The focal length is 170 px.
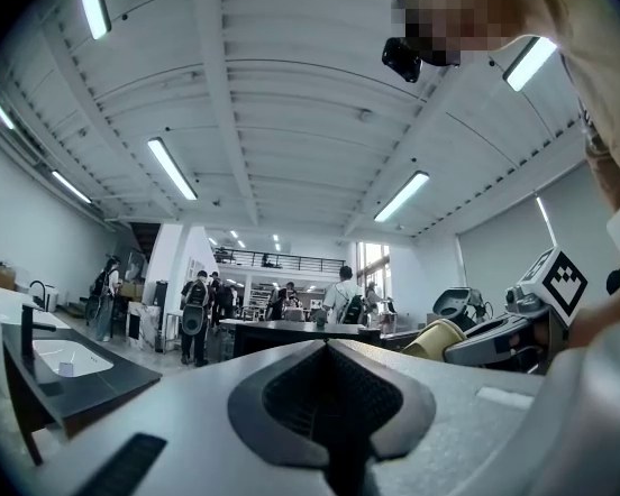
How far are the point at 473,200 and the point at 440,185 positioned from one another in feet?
3.05

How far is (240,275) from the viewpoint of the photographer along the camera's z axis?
15.754 feet

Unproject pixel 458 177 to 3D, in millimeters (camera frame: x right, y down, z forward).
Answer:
(2215, -1097, 1915)

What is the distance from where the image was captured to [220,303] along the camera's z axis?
3.52 metres

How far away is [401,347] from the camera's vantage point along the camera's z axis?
329mm

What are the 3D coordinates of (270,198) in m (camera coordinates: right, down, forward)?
(-0.722, -0.899, 2.984)

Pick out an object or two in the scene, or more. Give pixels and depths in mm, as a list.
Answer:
- container (435, 339): 166 mm

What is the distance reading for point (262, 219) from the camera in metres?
3.60

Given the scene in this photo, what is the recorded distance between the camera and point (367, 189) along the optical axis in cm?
252.8

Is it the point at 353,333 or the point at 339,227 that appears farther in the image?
the point at 339,227

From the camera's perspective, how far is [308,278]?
448.5 centimetres

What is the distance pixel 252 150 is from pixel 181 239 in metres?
2.57

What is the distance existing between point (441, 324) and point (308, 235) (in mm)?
3525

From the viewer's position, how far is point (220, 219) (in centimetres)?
345.8

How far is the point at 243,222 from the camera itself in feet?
11.48

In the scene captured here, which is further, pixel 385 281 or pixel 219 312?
pixel 385 281

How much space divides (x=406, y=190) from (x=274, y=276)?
3.76m

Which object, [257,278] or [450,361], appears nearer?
[450,361]
